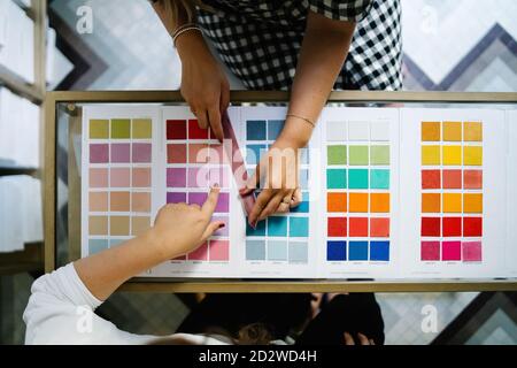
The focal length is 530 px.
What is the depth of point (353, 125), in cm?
88.6
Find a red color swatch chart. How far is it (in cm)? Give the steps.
Location: (198, 179)
Edges: (184, 120), (217, 261)
Size in the image = √((217 − 184)² + (261 − 120)²) = 145 px
Physical size ≈ 24.2 cm
Distance = focal length × physical size / size in the image = 530 × 24.2 / 145 = 88.5 cm
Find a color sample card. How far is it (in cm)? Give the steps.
Location: (277, 229)
Edges: (264, 108), (287, 276)
Size in the image = √((287 − 264)² + (276 − 108)²) = 170 px
Physical size ≈ 28.3 cm
Distance = focal length × physical size / size in the image = 530 × 28.3 / 170 = 88.2 cm
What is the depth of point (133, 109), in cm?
88.8
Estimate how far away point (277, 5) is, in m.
0.86
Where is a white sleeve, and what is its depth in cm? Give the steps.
Location: (69, 314)
Edges: (30, 297), (145, 343)
Size in the image = √((145 − 30)² + (343 − 297)²) = 124 px
Physical size ≈ 19.4 cm
Distance = focal length × physical size / size in the image = 530 × 19.4 / 124 = 82.9 cm
